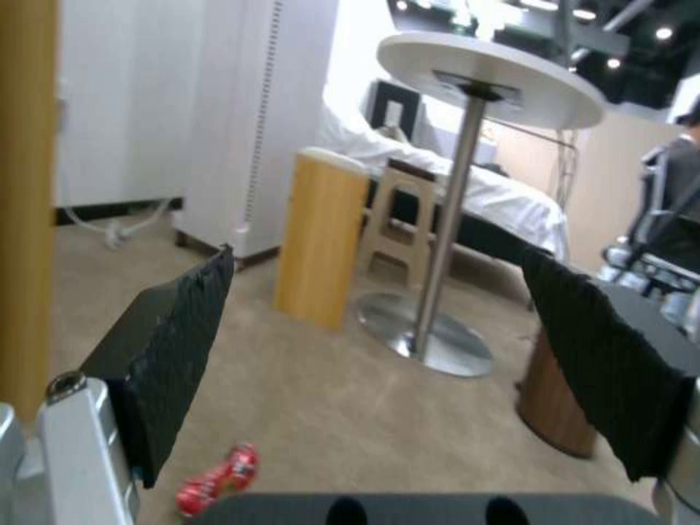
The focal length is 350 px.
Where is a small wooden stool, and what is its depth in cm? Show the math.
Position in the image: (399, 173)
Opposite edges: (371, 213), (429, 231)
Size in the image = √((429 - 371)² + (231 - 213)²) = 61 px
Real size ≈ 31.6 cm
Depth = focal length · real size / size in the image = 350 · 31.6 / 61 = 181.3 cm
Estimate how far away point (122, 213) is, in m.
1.31
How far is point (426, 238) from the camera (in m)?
1.74
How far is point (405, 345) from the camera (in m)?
1.12
